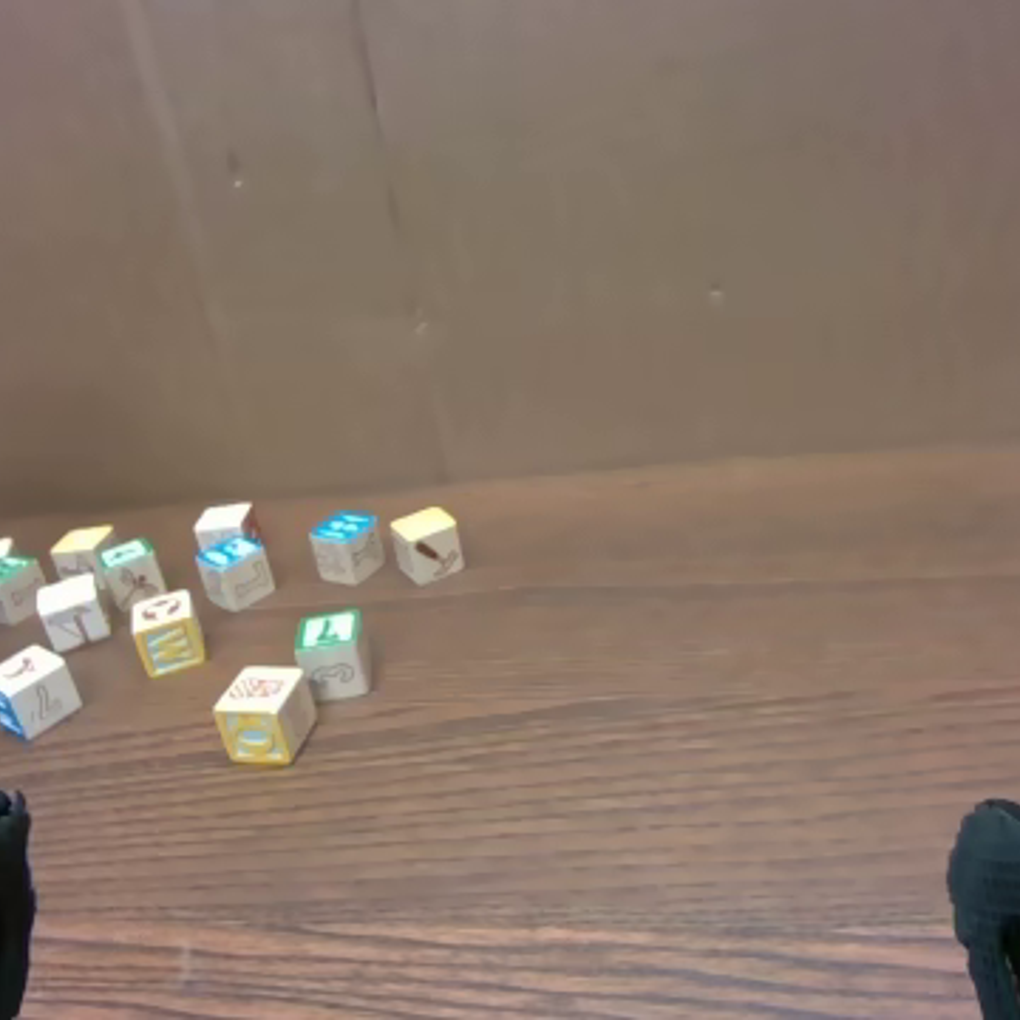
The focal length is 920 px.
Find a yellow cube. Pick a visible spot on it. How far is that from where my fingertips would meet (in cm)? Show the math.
Where the fingertips would meet: at (511, 843), depth ≈ 9.5 cm
Yellow cube: at (165, 624), depth ≈ 47.0 cm
Forward = object depth − fingertip depth = 47.0 − 9.5 = 37.5 cm
Right of the fingertips ≈ -17.8 cm
Down from the fingertips ≈ 2.6 cm
Straight-line distance = √(forward² + right² + down²) = √(37.5² + (-17.8)² + 2.6²) = 41.6 cm
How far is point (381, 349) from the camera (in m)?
0.624
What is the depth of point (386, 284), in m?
0.603
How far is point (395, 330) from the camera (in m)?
0.616
